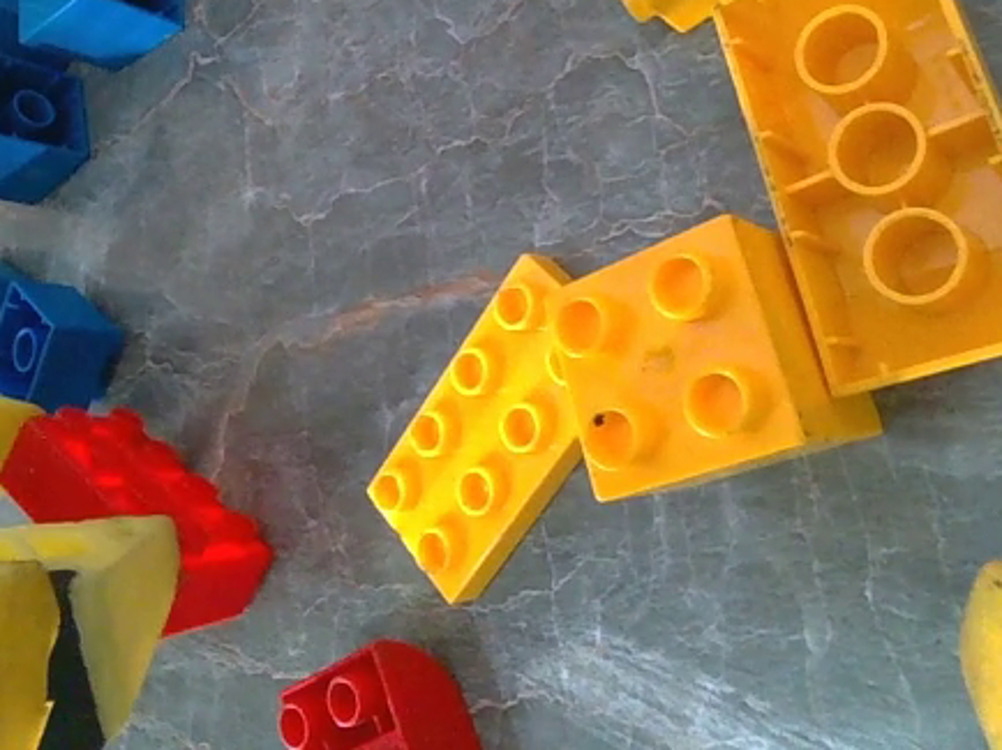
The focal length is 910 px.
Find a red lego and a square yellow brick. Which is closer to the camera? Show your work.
Red lego: at (377, 735), depth ≈ 17.6 cm
Square yellow brick: at (691, 368), depth ≈ 12.0 cm
Compare the depths: 12.0 < 17.6
Closer: square yellow brick
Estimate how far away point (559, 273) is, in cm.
17.6
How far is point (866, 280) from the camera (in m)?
0.128
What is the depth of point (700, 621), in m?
0.155
